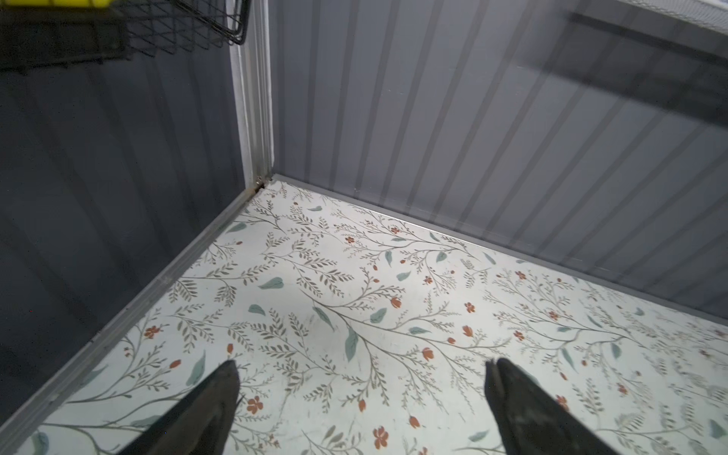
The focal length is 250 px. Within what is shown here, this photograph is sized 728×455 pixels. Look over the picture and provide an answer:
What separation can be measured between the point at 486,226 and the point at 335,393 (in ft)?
1.35

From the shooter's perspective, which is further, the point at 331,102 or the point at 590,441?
the point at 331,102

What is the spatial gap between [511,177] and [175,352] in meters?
0.54

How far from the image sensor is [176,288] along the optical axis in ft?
1.04

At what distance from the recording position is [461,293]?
1.329 ft

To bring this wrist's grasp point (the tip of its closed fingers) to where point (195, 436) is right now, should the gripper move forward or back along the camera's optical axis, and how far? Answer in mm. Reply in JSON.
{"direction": "back", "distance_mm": 23}

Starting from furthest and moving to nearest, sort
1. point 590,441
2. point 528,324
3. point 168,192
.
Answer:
point 528,324
point 168,192
point 590,441

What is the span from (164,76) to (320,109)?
0.751ft

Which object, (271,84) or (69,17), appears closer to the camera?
(69,17)

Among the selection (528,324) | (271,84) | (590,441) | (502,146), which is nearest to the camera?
(590,441)

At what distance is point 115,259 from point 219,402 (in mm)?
321

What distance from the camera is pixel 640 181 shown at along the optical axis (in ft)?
1.35

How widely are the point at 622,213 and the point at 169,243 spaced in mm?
736

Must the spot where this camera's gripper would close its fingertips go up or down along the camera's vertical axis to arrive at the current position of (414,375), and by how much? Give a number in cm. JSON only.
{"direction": "down", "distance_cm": 11.3}

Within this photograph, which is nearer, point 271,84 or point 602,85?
point 602,85

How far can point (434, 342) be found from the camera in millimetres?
337

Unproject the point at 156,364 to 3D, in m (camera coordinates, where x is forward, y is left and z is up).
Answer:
(0.258, 0.211, -0.130)

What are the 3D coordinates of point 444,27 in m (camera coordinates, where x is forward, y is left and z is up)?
(0.358, -0.113, 0.262)

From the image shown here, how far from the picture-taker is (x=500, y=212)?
501 mm

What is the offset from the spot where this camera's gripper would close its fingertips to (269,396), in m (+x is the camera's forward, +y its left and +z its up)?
(0.165, 0.096, -0.109)

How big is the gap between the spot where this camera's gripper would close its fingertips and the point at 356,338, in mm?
239

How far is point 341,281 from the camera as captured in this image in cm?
37.5

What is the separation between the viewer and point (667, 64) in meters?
0.33

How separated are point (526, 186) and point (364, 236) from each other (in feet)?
0.99

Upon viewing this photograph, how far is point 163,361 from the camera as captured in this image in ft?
0.86

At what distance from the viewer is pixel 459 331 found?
35.6 centimetres

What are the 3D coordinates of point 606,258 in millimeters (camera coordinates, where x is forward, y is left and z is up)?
(505, -478, -57)
